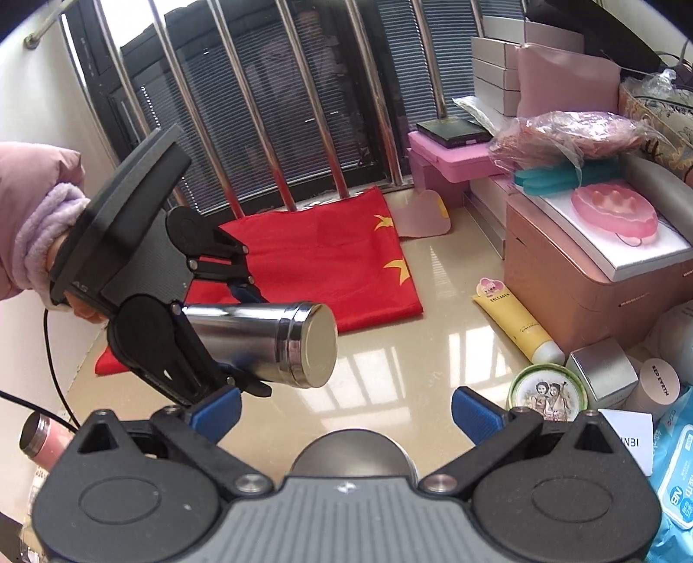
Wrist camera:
### Of the round green tin at (x=548, y=392) and the plain stainless steel cup at (x=277, y=342), which has the smaller depth?
The plain stainless steel cup

### Give me the range from the camera to the beige table at (x=390, y=368).
About 14.1 inches

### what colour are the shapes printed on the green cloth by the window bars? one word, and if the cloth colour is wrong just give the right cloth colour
Red

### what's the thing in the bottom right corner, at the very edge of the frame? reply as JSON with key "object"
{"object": "blue plastic packet"}

### Is it the case that the pink box at (x=585, y=277) is closer to the camera than the yellow tube at (x=520, y=325)?
Yep

### How far is point (x=267, y=106) beyond point (x=539, y=208) as seen from the camera?
About 12.0 inches

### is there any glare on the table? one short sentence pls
Yes, bright window-like reflections show on the glossy tabletop.

